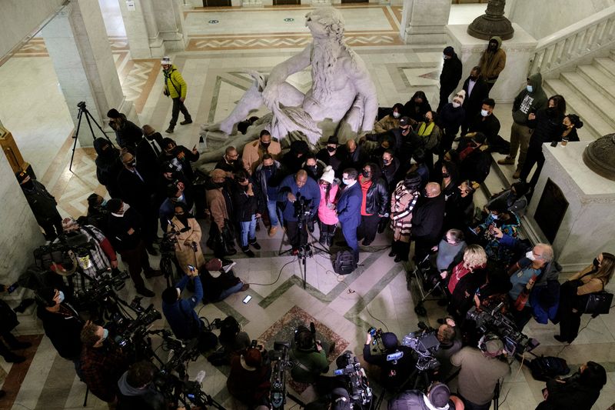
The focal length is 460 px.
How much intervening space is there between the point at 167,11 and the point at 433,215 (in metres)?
9.97

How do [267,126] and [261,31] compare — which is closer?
[267,126]

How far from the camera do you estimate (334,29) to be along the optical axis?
5.85 m

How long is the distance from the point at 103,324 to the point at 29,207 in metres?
1.87

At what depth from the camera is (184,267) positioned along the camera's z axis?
5.55m

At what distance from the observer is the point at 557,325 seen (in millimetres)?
5457

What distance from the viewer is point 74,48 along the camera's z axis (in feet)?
25.7

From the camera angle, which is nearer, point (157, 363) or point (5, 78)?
point (157, 363)

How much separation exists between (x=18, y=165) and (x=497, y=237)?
657 centimetres

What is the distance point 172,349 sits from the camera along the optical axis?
4188 millimetres

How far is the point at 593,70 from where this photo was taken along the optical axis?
8766mm

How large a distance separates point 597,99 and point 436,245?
5036 millimetres

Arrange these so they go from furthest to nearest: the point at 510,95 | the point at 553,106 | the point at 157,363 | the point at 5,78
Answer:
the point at 5,78 → the point at 510,95 → the point at 553,106 → the point at 157,363

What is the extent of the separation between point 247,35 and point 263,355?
11641 millimetres

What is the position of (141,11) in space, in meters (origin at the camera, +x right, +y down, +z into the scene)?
(-4.13, -4.81, 11.44)

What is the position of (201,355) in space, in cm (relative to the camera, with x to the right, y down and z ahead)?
(-119, 169, 517)

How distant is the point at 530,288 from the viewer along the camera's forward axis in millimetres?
4777

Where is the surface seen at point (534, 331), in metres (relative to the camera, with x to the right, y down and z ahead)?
(2.65, 1.47, 5.36)

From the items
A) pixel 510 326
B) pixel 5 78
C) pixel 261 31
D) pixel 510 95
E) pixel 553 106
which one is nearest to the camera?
pixel 510 326

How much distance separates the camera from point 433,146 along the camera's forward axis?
6898 millimetres

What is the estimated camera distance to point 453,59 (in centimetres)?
841

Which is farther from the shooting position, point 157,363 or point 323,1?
point 323,1

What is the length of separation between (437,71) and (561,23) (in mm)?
2933
